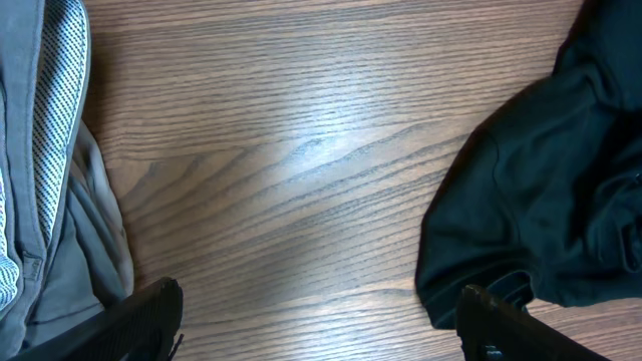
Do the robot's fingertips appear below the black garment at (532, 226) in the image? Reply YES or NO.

YES

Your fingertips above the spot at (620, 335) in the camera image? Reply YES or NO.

YES

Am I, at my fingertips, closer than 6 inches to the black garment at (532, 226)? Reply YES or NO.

NO

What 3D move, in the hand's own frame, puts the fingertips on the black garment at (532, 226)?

right: 6.9 inches, down: 3.1 inches, forward: 6.1 inches

